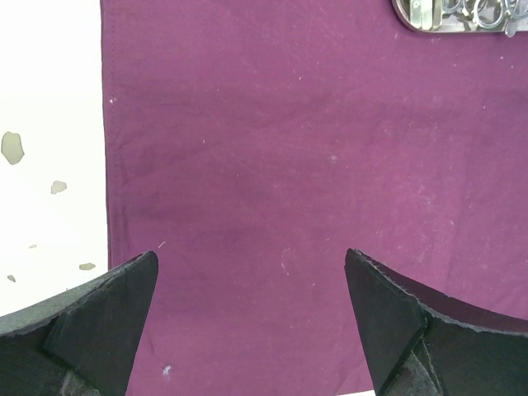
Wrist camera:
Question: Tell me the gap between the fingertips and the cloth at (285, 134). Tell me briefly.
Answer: 12.2cm in a straight line.

